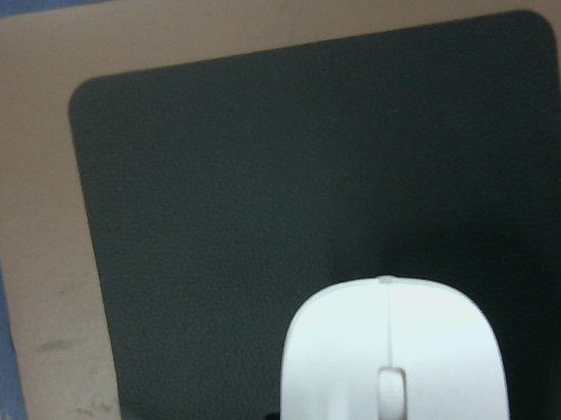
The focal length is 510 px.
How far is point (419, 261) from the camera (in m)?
0.174
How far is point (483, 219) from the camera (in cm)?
17.3
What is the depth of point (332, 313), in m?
0.131
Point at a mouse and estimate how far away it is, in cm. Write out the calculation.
Pixel: (395, 405)
Edge pixels: (281, 396), (506, 396)
Size in the image = 506 - 281 = 225 px
Actual size ≈ 5.7 cm
Depth = focal length * actual size / size in the image = 510 * 5.7 / 225 = 12.9 cm
